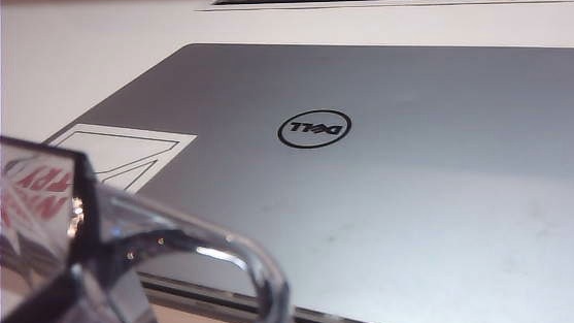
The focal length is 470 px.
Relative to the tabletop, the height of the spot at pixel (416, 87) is 21mm.
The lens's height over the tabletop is 144mm.
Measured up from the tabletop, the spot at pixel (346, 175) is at 20mm.
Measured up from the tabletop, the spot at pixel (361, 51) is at 21mm.
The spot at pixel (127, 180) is 21mm above the tabletop.
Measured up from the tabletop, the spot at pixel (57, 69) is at 0mm.
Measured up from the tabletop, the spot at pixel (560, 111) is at 20mm.
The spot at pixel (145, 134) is 21mm above the tabletop.
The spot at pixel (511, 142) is 20mm above the tabletop.
